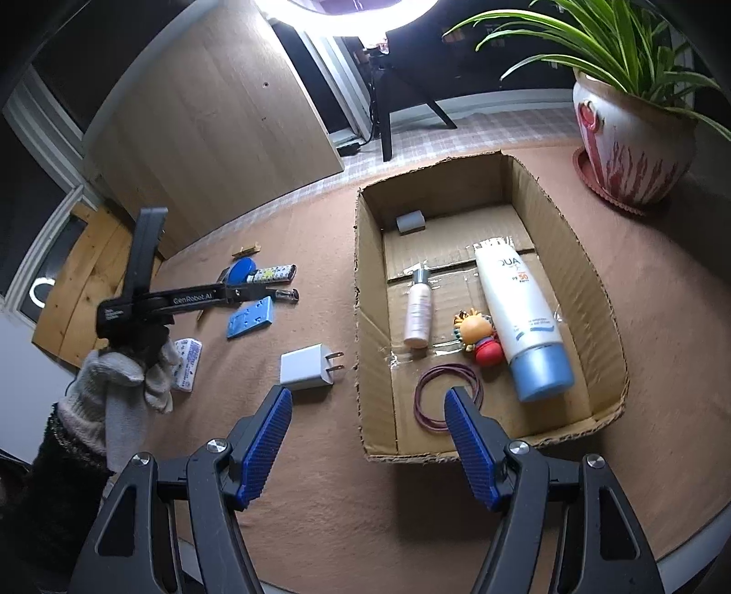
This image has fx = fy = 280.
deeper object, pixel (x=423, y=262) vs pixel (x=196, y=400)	Pixel (x=196, y=400)
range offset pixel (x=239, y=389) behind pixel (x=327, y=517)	0.11 m
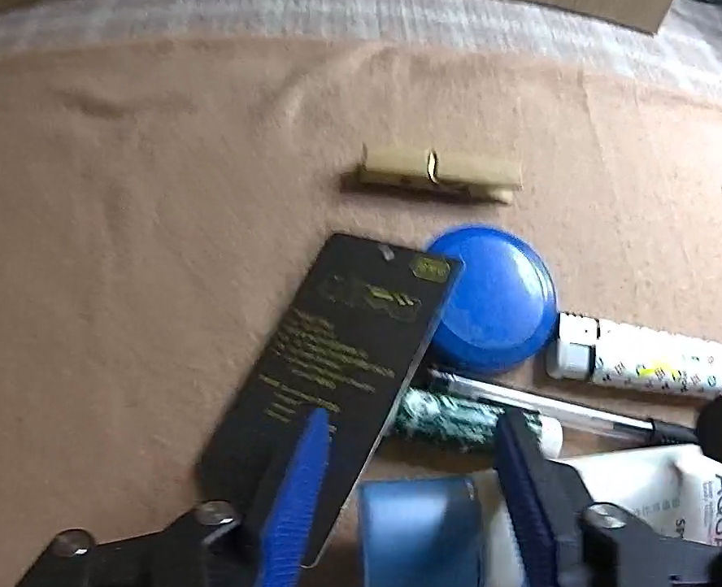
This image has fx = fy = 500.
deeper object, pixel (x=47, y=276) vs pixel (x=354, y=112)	Pixel (x=354, y=112)
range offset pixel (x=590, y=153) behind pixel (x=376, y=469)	0.06 m
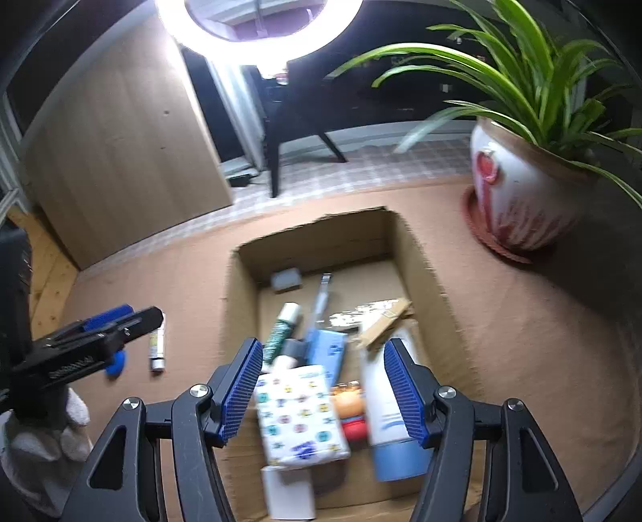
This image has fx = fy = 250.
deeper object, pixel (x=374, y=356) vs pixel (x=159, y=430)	Pixel (x=374, y=356)
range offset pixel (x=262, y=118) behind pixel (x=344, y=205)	0.06 m
